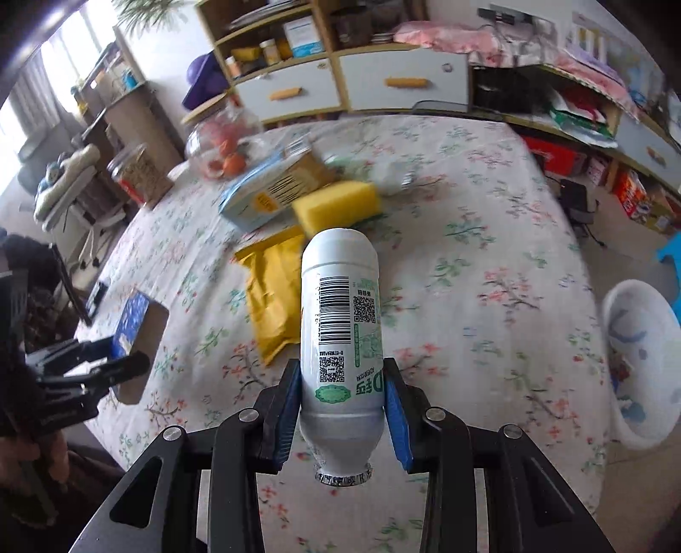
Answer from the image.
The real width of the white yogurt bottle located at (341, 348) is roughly 3.4 cm.
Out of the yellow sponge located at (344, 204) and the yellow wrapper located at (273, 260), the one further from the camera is the yellow wrapper.
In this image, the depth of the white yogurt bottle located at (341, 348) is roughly 10.1 cm.
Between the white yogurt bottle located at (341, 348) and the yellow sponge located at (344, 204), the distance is 12.1 cm.
